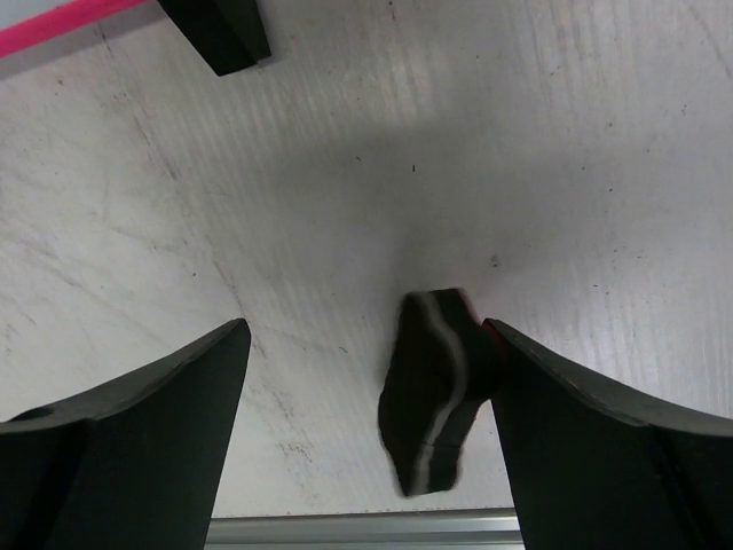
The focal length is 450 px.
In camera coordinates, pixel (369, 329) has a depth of 17.6 centimetres.
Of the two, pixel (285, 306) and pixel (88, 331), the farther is pixel (88, 331).
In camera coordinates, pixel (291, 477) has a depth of 22.6 centimetres.
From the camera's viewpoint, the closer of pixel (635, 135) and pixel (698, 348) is pixel (635, 135).
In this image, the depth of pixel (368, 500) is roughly 22.3 centimetres.
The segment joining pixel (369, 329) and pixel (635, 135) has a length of 10.9 centimetres.
